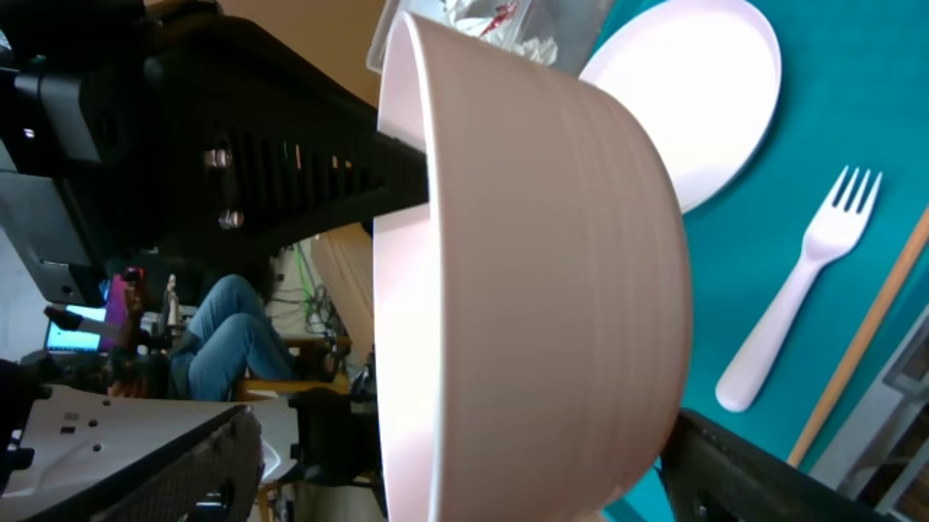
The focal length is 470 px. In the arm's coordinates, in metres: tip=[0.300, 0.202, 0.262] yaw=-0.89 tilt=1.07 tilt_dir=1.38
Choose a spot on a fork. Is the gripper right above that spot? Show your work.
Fork: pixel (839, 219)
Going straight down, the gripper lands at: (826, 419)
Gap right in the picture ≈ 0.028 m
Gap up in the picture ≈ 0.109 m
Picture right, in the arm's axes = (cos(yaw), sin(yaw)) = (cos(-0.89), sin(-0.89)) = (0.629, -0.777)
Picture up, in the arm's axes = (-sin(yaw), cos(yaw)) = (0.777, 0.629)
Move = gap right × picture right + gap up × picture up = 0.028 × (0.629, -0.777) + 0.109 × (0.777, 0.629) = (0.102, 0.047) m
New position = tip + move = (0.300, 0.202) + (0.102, 0.047) = (0.402, 0.249) m
Length of the move = √(0.102² + 0.047²) = 0.112 m
Lined up (within 0.02 m)? 0.112 ≥ 0.02, so no
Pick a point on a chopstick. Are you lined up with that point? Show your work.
Chopstick: pixel (910, 253)
Going straight down, the gripper lands at: (826, 419)
Gap right in the picture ≈ 0.052 m
Gap up in the picture ≈ 0.083 m
Picture right, in the arm's axes = (cos(yaw), sin(yaw)) = (cos(-0.89), sin(-0.89)) = (0.629, -0.777)
Picture up, in the arm's axes = (-sin(yaw), cos(yaw)) = (0.777, 0.629)
Move = gap right × picture right + gap up × picture up = 0.052 × (0.629, -0.777) + 0.083 × (0.777, 0.629) = (0.097, 0.012) m
New position = tip + move = (0.300, 0.202) + (0.097, 0.012) = (0.397, 0.214) m
Length of the move = √(0.097² + 0.012²) = 0.098 m
Lined up (within 0.02 m)? 0.098 ≥ 0.02, so no
